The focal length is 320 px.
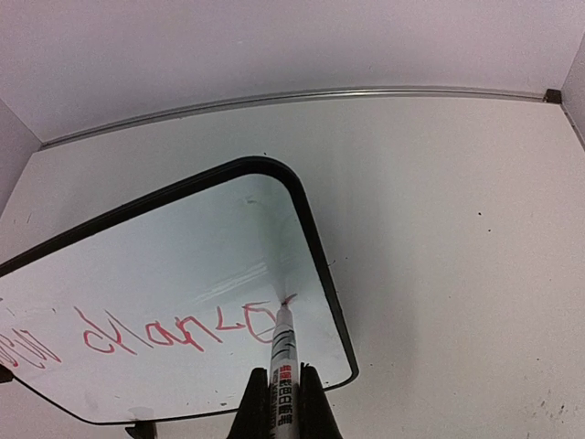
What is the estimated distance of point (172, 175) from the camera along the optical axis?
43.0cm

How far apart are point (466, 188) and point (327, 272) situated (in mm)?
262

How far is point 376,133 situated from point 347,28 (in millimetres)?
156

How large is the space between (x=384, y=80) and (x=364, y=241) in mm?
282

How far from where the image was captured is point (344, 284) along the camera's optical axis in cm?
30.2

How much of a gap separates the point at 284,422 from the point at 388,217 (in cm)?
29.0

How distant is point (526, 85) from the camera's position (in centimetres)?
38.5

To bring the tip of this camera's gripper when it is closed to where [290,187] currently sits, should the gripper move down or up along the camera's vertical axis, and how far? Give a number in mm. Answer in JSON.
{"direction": "up", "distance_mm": 64}

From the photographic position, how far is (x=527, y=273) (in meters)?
0.259

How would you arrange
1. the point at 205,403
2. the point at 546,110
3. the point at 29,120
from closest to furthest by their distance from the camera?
1. the point at 205,403
2. the point at 546,110
3. the point at 29,120

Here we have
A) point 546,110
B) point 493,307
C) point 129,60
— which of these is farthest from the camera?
point 129,60

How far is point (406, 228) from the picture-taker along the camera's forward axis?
1.039 feet

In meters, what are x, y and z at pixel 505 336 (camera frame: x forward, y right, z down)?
(0.237, 0.210, 0.109)

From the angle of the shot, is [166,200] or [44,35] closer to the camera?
[166,200]

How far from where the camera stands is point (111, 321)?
15.6 cm

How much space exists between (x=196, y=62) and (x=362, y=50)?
0.259m

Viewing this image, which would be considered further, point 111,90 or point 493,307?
point 111,90

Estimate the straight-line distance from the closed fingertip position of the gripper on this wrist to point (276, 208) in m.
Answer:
0.065

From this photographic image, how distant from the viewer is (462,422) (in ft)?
0.690

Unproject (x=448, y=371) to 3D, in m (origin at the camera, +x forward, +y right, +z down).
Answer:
(0.237, 0.147, 0.135)

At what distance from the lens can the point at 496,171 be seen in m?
0.324

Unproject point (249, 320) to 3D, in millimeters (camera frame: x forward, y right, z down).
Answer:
(167, -20, 54)

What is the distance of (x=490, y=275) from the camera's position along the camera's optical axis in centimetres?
26.9

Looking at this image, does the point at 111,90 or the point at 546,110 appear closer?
the point at 546,110

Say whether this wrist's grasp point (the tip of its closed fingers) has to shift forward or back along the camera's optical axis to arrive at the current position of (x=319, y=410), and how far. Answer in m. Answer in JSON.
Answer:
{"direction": "back", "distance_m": 0.025}

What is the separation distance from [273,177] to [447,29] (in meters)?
0.410

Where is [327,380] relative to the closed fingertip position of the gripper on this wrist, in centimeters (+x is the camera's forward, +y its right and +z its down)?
(13.2, 3.1, 7.4)
